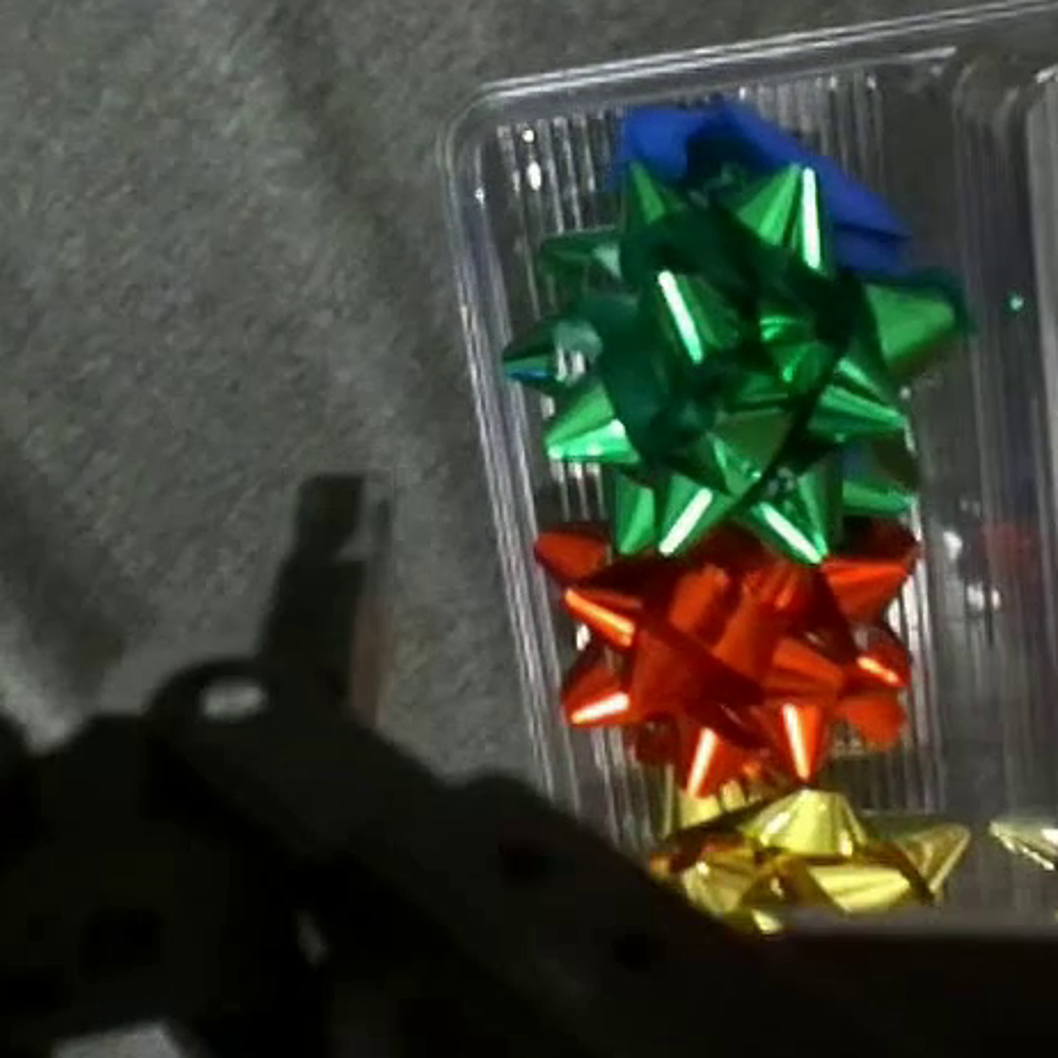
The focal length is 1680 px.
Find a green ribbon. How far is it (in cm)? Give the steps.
Pixel: (729, 353)
Edges: (507, 350), (923, 371)
Size in pixels = √((923 - 507)² + (371 - 350)²) = 417 px
Actual size ≈ 7.3 cm
Distance from the camera = focal length · actual size / size in pixels = 1680 · 7.3 / 417 = 29.4 cm
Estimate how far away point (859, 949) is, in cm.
9.2
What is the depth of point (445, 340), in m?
0.307
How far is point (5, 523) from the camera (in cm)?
30.9
